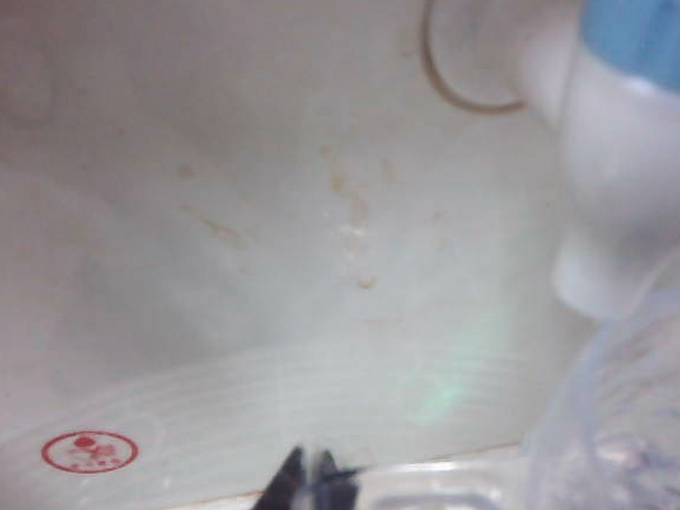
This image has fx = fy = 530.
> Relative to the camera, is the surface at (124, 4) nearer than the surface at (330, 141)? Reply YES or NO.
YES
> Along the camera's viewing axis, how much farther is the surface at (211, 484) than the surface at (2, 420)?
0.044 m
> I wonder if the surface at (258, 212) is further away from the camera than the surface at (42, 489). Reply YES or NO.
NO
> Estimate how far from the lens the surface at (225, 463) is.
0.175 m
